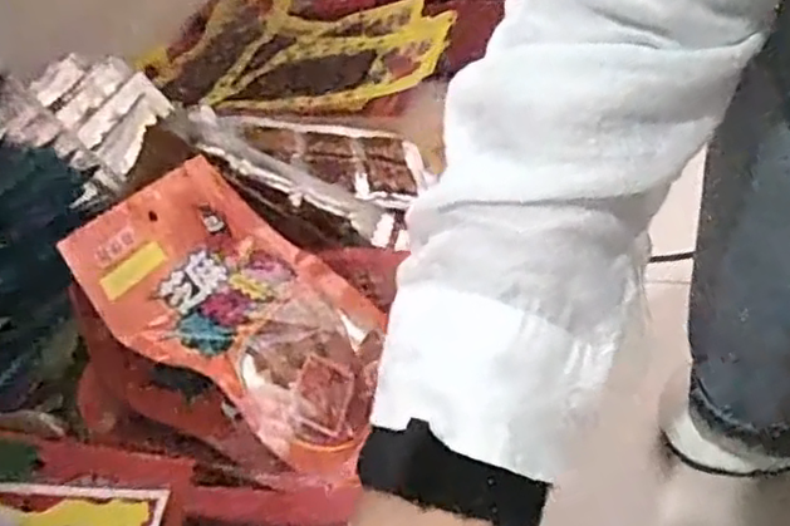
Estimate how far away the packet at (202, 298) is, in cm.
39.5
